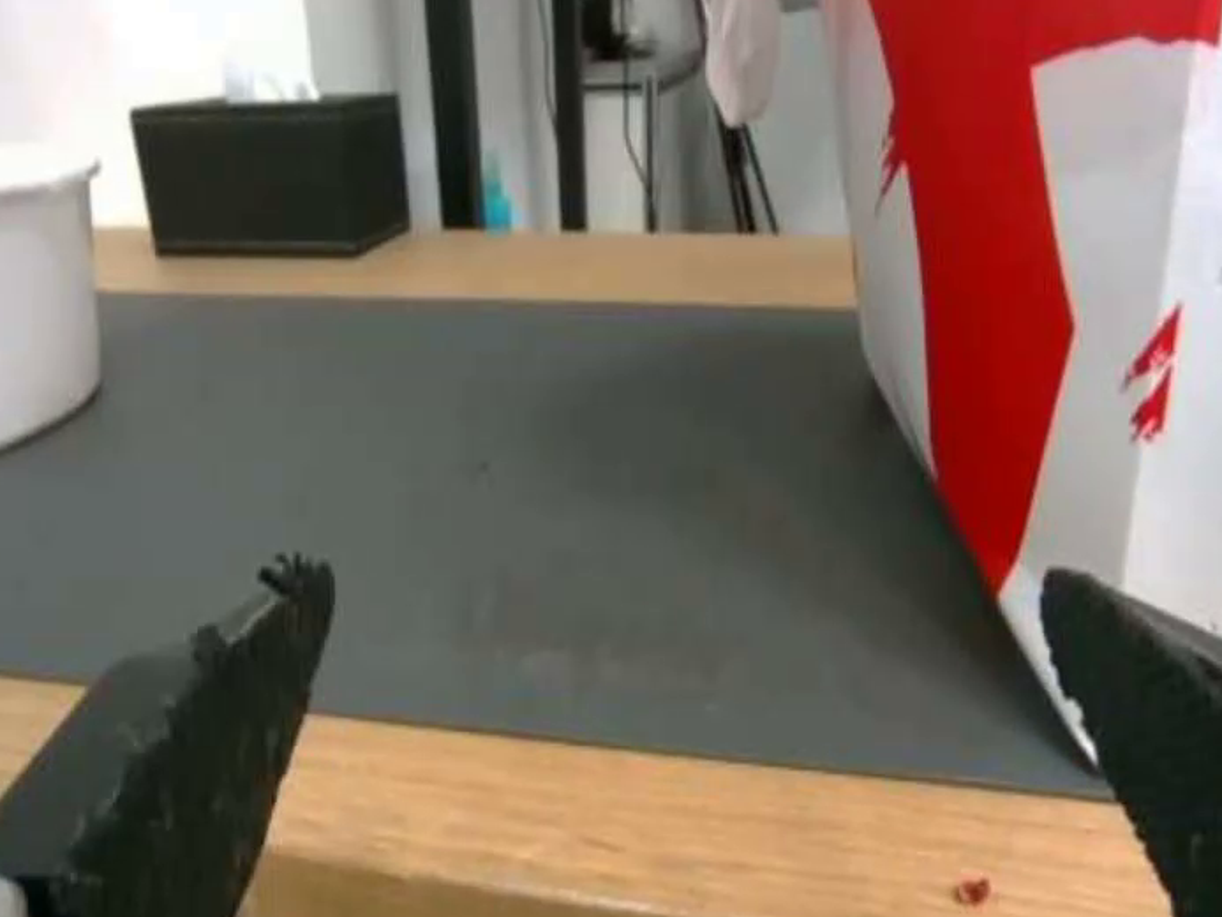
* **the tissue box located at <253, 178> len:** 0.232 metres
* **camera range to the tissue box located at <253, 178>:** 0.756 metres
